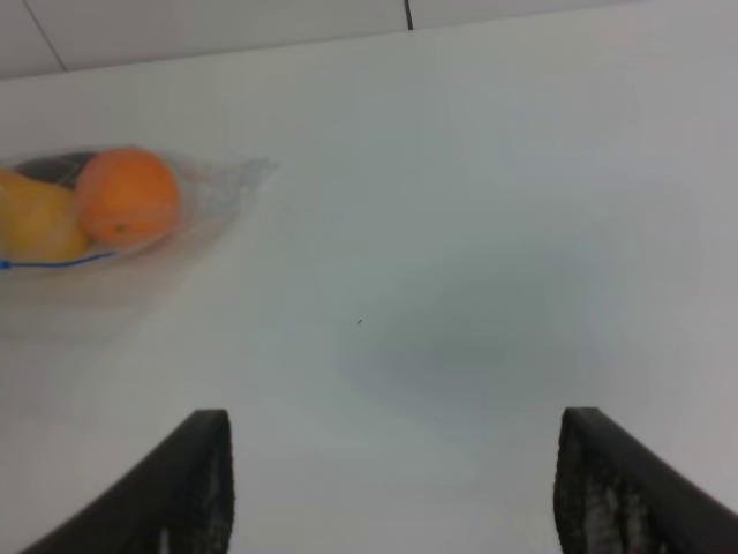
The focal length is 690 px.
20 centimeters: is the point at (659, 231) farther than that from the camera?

Yes

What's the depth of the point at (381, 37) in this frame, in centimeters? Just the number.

67

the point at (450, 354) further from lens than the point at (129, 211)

No

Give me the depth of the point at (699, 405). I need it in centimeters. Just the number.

36

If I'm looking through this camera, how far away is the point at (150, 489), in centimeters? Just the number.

9

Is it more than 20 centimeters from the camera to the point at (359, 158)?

Yes

